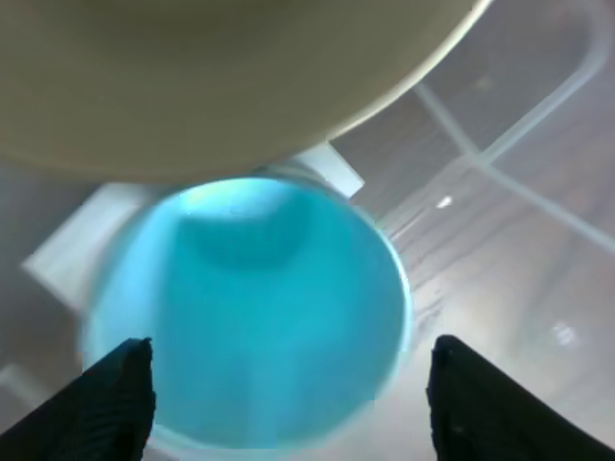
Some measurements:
### Distance from the jaw tips to the large cream bowl at (171, 19) along the approach axis?
Approximately 9.8 cm

### Seen from my wrist camera, is the large cream bowl at (171, 19) above or below my line, and how far?
Up 5.1 cm

### hmm, the large cream bowl at (171, 19)... left of my hand or right?
Left

